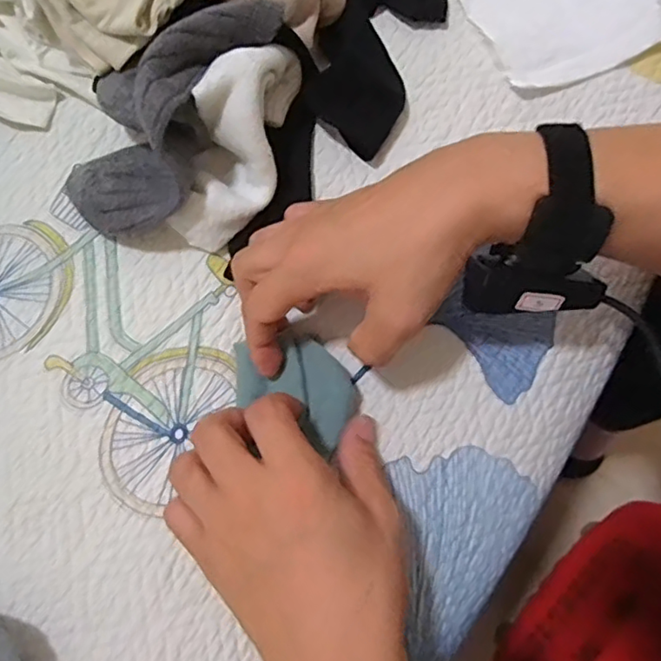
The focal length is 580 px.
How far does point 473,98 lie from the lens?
426mm

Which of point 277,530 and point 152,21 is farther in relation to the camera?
point 152,21

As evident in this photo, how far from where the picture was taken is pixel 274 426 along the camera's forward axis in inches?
12.41

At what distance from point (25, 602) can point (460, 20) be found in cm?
50.1

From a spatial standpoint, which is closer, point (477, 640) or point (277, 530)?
point (277, 530)

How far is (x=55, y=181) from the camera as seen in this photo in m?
0.402

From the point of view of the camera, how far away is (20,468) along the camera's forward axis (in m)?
0.360

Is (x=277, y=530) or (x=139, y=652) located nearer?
(x=277, y=530)

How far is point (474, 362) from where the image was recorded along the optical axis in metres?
0.398

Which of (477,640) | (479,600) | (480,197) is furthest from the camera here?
(477,640)

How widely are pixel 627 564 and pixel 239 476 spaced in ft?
1.644

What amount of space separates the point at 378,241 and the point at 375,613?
0.180 metres

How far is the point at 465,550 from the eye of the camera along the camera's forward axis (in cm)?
38.1

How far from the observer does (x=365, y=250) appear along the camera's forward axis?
30.7 centimetres

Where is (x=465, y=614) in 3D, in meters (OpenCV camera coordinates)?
(0.082, 0.177, 0.385)

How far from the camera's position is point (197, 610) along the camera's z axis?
1.176ft

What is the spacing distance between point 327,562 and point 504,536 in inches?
5.97

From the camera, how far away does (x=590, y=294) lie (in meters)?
0.346

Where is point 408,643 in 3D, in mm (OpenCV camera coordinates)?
(45, 187, 366)

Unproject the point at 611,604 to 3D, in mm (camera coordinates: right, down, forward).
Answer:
(265, 261, 604)

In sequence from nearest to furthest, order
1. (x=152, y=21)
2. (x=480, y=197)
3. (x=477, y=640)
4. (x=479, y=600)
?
1. (x=480, y=197)
2. (x=152, y=21)
3. (x=479, y=600)
4. (x=477, y=640)

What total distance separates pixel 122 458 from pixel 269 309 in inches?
5.56

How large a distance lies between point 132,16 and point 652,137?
29.8 cm
